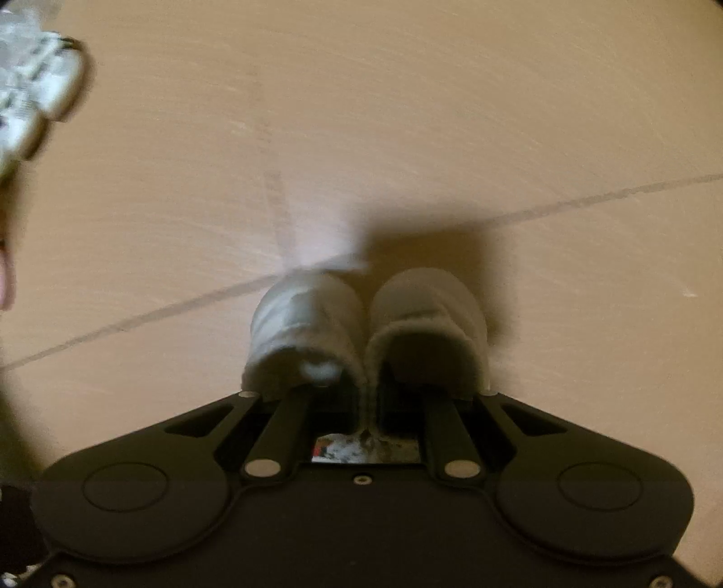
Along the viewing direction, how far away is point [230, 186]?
212 mm.
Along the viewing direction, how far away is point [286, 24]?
203 mm.
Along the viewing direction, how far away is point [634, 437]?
207 mm.
